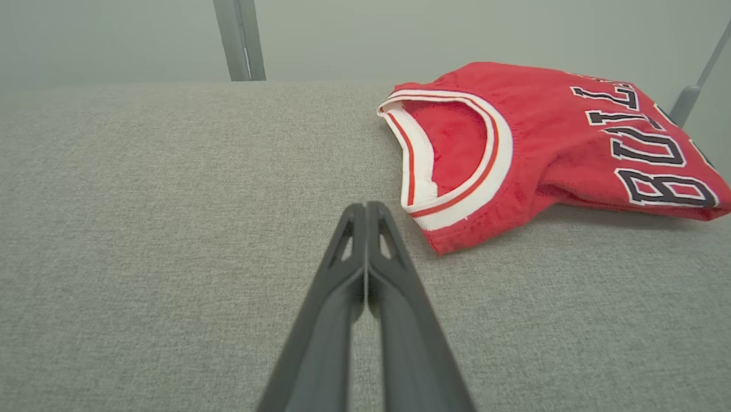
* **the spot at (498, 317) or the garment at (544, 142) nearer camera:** The spot at (498, 317)
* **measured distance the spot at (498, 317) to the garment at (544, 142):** 0.127 meters
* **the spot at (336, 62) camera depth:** 0.680 meters
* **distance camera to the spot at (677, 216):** 0.265 meters
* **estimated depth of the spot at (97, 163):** 0.275 meters
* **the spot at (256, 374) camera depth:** 0.172 meters
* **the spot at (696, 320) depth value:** 0.206 meters
